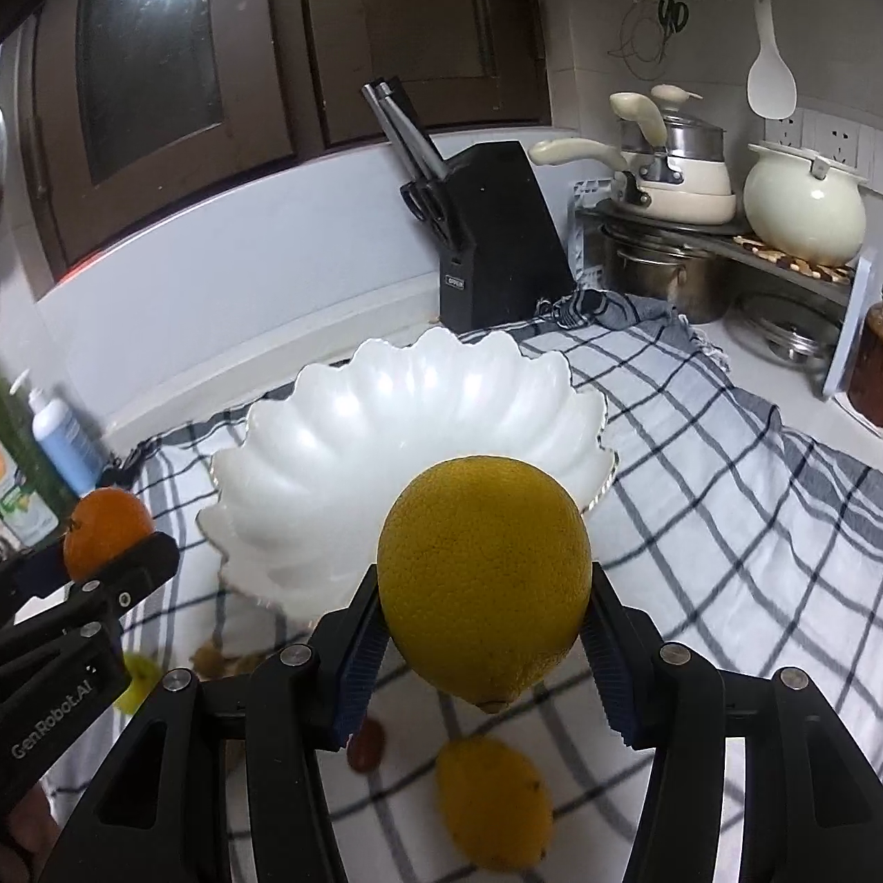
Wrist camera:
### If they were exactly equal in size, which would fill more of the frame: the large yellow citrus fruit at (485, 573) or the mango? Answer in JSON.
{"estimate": "the large yellow citrus fruit"}

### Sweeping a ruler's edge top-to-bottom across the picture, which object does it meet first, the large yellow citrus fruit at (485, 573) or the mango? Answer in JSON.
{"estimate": "the large yellow citrus fruit"}

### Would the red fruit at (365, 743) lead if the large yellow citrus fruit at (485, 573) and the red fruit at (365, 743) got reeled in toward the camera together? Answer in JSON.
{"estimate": "no"}

